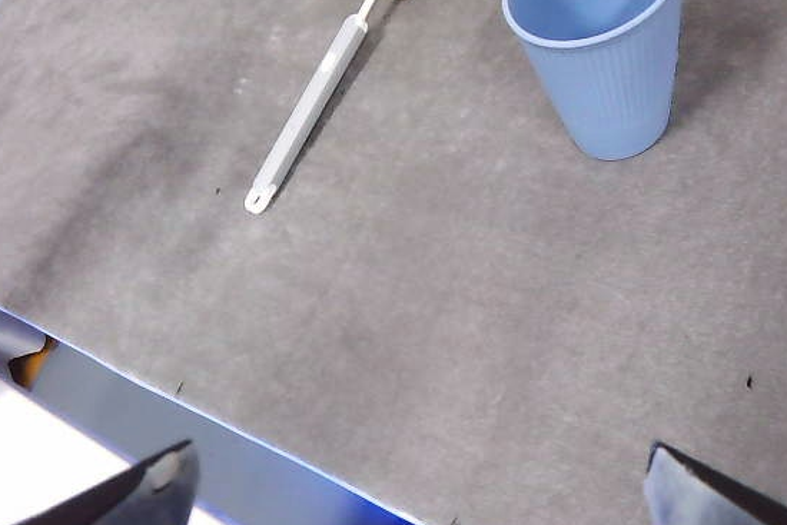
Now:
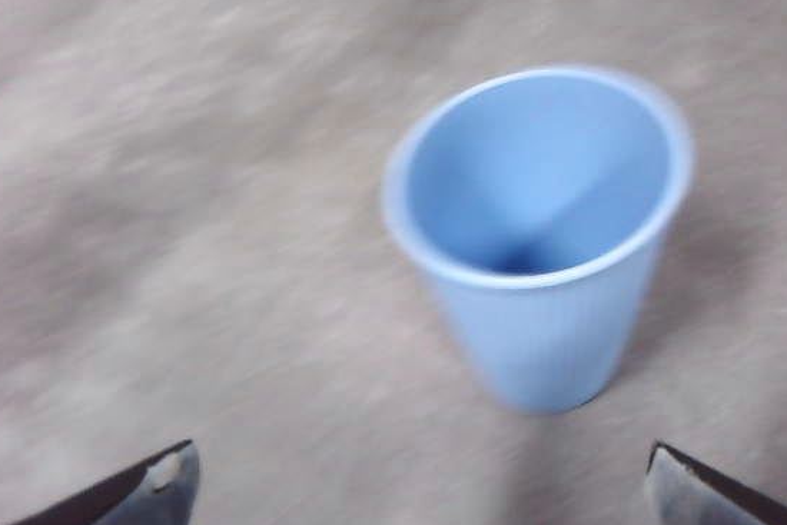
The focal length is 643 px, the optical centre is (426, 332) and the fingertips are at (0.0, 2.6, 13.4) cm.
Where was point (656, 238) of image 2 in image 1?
out of view
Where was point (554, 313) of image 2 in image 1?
[612, 64]
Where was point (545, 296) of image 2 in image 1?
[605, 50]
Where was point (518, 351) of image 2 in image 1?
[594, 99]
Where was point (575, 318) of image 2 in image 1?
[627, 66]
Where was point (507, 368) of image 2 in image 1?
[587, 120]
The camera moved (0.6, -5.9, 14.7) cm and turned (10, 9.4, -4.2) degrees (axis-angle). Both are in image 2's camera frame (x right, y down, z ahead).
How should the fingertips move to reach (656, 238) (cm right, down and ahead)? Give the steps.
In image 1: out of view, so can't triangulate
Depth by eye ≈ 17.1 cm
Right of the camera = (x - centre x) * depth / focal length = (656 - 426) * 17.1 / 643 = 6.1 cm
Down from the camera = (y - centre y) * depth / focal length = (238 - 332) * 17.1 / 643 = -2.5 cm
Offset = (right, down, depth) - fingertips = (6.1, -2.5, 17.1) - (0.0, 2.6, 13.4) = (6.1, -5.1, 3.7) cm
If I closed now, would that point be between the fingertips? no
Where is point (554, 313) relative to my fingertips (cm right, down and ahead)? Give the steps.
In image 1: (612, 64)
Lens distortion: small
Corrected for the turn = (612, 64) rotated by (-10, -9.4, 4.2) degrees = (509, 204)
Parallax in y = 204 - 313 = -109 px
Pixels from centre = 204 - 332 = -128 px
Depth = (focal length * move down - pixels from centre * move ahead) / parallax = (643 * (-5.9) - (-128) * 14.7) / (-109) = (-3793.7 - (-1881.6)) / (-109) = -1912.1 / (-109) = 17.5 cm
Right of the camera = (x - centre x) * depth / focal length = (554 - 426) * 17.5 / 643 = 3.5 cm
Down from the camera = (y - centre y) * depth / focal length = (313 - 332) * 17.5 / 643 = -0.5 cm
Offset = (right, down, depth) - fingertips = (3.5, -0.5, 17.5) - (0.0, 2.6, 13.4) = (3.5, -3.1, 4.1) cm
If I closed now, would that point be between the fingertips? no
